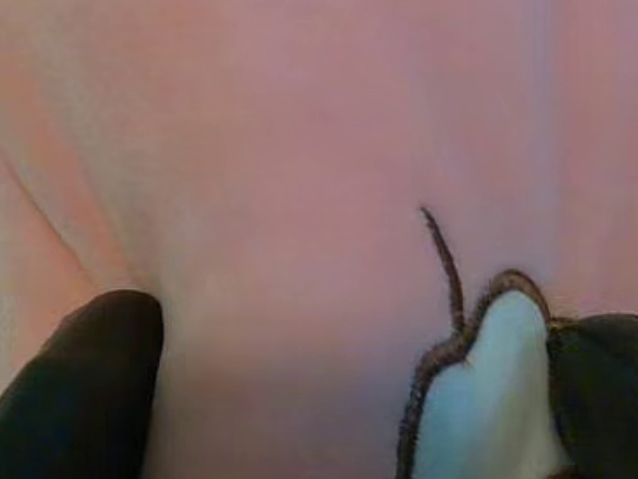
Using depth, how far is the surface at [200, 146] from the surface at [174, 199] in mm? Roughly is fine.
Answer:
Around 7 mm
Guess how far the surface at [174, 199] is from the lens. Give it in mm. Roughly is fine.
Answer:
Around 87 mm
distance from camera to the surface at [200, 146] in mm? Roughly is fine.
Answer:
Around 85 mm
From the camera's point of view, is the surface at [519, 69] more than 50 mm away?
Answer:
Yes
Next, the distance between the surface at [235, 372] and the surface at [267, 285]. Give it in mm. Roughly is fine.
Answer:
Around 10 mm
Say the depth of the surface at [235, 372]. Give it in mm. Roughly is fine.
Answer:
Around 76 mm
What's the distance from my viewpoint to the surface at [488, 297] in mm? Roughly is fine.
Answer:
Around 86 mm
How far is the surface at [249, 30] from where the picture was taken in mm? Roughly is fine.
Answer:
Around 87 mm
